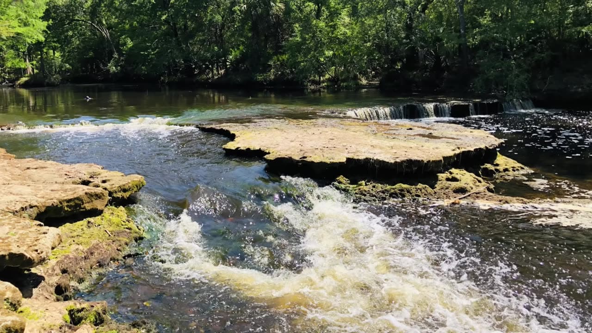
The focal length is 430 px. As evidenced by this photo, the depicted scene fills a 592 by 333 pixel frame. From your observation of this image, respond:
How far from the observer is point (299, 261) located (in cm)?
667

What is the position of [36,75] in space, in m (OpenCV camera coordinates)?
(-28.96, -10.15, 47.69)

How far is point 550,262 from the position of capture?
6.56m

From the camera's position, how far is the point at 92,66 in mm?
56031

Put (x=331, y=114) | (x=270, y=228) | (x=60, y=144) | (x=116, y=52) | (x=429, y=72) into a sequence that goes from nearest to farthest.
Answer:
1. (x=270, y=228)
2. (x=60, y=144)
3. (x=331, y=114)
4. (x=429, y=72)
5. (x=116, y=52)

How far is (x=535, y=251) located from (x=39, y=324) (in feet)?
22.8

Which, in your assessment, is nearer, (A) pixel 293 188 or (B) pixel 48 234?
(B) pixel 48 234

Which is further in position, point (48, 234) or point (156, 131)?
point (156, 131)

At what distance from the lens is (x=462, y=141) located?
11891 mm

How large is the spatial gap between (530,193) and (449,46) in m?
24.0

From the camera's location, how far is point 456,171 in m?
10.5

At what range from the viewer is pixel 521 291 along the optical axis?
5.75 metres

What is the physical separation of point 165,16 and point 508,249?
41.3 metres

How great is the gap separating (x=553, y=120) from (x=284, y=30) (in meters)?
24.9

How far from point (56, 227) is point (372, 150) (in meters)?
7.11

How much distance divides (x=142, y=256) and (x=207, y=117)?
13.4 m

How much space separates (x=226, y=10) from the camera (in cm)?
3956

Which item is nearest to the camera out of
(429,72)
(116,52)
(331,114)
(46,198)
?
(46,198)

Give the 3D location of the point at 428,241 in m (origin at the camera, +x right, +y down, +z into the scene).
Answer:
(2.26, 1.28, 7.29)

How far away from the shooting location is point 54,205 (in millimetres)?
6504

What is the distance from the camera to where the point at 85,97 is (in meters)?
30.2

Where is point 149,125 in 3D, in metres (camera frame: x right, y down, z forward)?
(-6.19, -1.73, 18.05)

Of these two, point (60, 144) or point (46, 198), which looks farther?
point (60, 144)
